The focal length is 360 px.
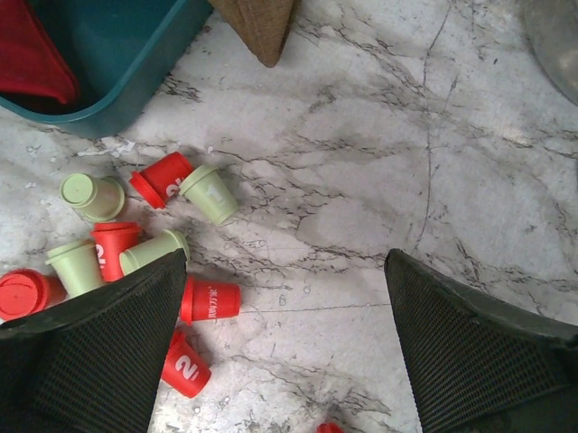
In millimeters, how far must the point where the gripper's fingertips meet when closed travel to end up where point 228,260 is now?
152

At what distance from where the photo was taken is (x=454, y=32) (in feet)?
1.11

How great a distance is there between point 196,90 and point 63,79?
100 millimetres

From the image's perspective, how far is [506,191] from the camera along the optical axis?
32.0cm

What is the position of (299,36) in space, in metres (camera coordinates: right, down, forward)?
(0.008, -0.169, 0.327)

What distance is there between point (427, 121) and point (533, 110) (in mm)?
106

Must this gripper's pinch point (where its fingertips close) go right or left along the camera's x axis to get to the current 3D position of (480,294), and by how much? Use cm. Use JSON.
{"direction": "right", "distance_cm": 5.8}

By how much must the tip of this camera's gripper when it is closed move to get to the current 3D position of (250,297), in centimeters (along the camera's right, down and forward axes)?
(-2.7, 4.6, 14.1)

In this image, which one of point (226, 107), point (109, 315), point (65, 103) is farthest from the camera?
point (226, 107)

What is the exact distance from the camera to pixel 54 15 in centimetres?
30.9

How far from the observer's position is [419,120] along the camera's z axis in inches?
12.73

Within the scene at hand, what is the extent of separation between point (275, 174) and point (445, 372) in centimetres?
23.3

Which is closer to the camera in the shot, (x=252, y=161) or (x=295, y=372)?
(x=295, y=372)

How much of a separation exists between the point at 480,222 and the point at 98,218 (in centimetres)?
32.2

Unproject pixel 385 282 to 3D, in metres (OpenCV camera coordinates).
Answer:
(0.080, 0.054, 0.299)

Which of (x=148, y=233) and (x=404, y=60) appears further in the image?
(x=404, y=60)

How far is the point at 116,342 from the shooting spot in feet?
0.29

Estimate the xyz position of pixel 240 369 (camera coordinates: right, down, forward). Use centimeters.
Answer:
(-4.0, 12.0, 28.1)

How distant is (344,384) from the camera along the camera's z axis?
285 millimetres

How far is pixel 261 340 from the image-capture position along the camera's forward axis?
286 millimetres

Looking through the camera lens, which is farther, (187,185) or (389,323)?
(389,323)

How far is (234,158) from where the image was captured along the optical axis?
1.003 ft

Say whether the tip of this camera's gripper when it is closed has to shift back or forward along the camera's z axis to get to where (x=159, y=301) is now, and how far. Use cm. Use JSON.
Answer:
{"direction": "back", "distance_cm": 3.1}

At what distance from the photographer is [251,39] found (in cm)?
27.7

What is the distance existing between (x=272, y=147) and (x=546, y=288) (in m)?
0.27

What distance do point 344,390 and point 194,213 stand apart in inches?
7.45

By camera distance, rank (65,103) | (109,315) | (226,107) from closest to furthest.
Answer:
1. (109,315)
2. (65,103)
3. (226,107)
